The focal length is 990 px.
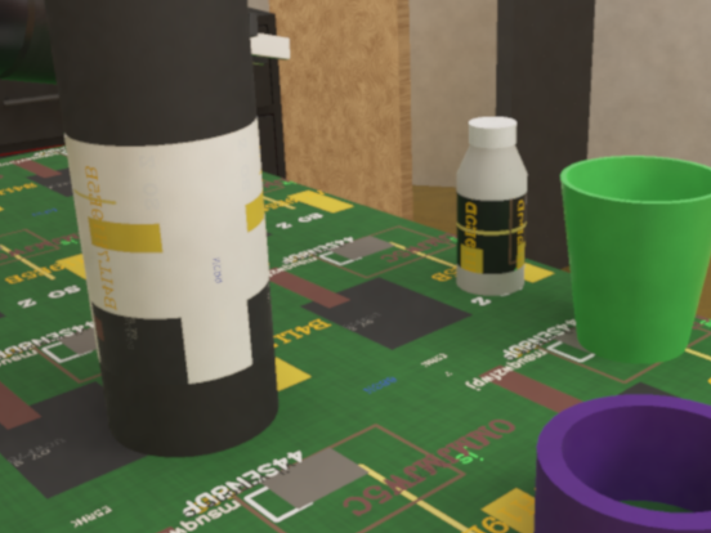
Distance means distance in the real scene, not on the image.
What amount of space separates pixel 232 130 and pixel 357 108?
241.0 cm

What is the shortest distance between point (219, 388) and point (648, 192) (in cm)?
28.3

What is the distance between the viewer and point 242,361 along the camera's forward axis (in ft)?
1.573

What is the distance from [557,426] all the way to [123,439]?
0.218 metres

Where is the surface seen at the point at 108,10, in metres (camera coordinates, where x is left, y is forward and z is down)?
(0.100, 0.406, -0.103)

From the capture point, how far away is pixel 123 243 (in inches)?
17.54

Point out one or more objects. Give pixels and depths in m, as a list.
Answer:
- cup (639, 251): 0.520 m
- bottle (491, 210): 0.628 m

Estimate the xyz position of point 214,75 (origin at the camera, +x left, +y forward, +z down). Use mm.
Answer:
(60, 428, -82)

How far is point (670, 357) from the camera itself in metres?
0.556

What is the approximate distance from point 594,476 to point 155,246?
0.712 ft

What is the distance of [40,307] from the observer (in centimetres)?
66.2

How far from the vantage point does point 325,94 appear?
9.565 ft

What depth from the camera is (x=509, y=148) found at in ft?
2.053

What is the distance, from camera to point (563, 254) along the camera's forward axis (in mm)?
2692

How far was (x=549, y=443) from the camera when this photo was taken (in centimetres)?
39.3
